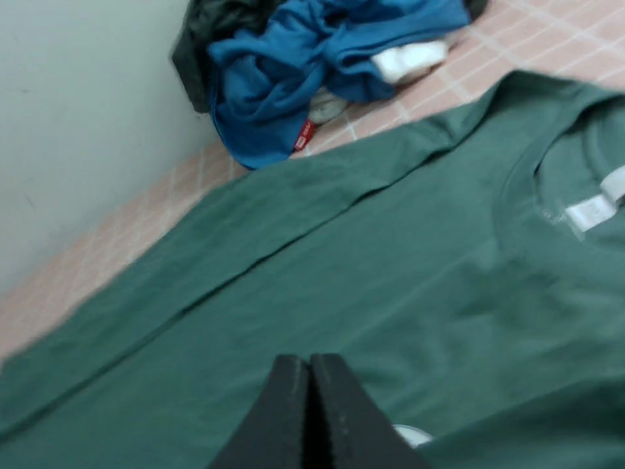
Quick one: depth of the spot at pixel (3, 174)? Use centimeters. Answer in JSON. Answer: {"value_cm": 79}
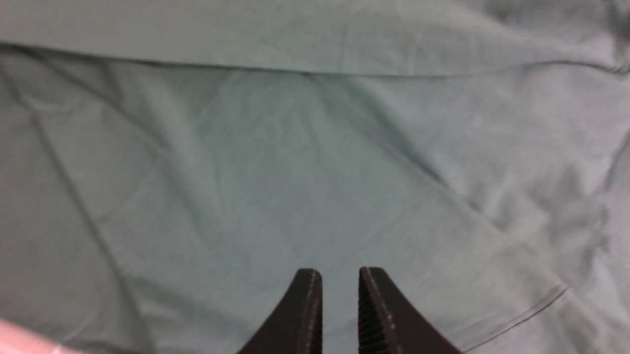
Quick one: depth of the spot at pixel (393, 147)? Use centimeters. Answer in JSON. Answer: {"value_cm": 29}
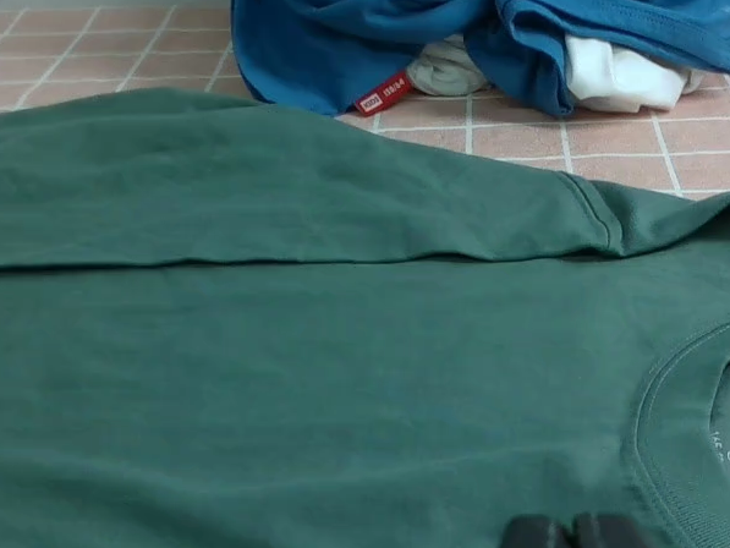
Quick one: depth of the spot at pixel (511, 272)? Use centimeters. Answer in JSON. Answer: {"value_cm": 45}
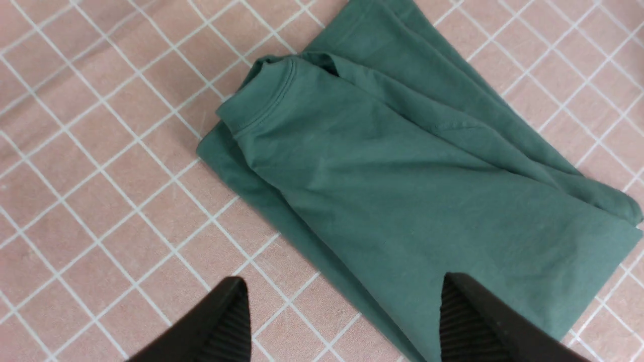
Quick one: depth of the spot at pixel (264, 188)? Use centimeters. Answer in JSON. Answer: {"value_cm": 39}
